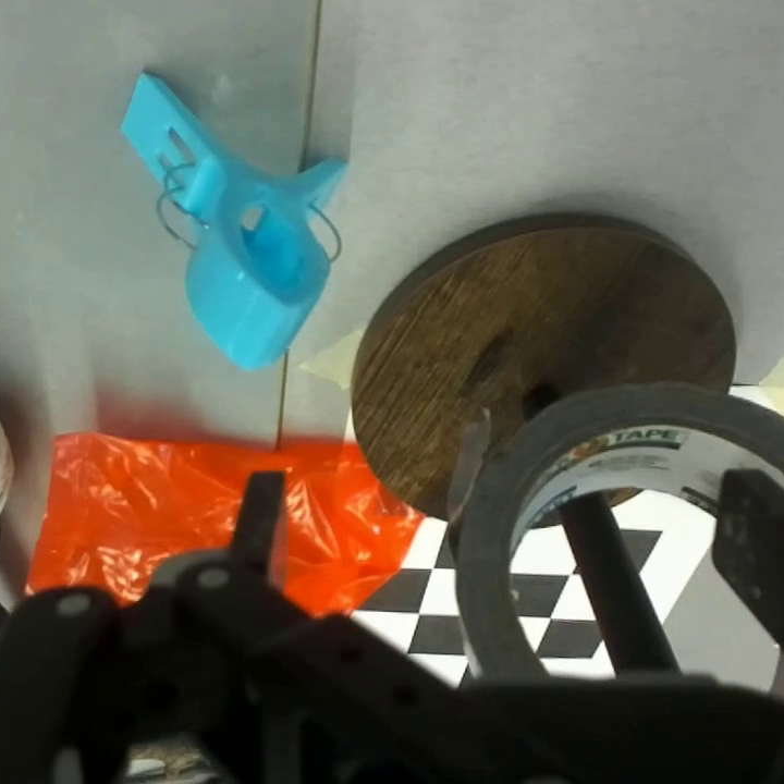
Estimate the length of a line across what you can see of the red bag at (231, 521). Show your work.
Physical span ~ 18.3 cm
Opposite edges: (47, 511), (414, 532)
Span in the image = sqrt((414 - 47)**2 + (532 - 511)**2) = 368 px
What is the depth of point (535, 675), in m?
0.180
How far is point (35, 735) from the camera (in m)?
0.086
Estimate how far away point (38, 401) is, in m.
0.352
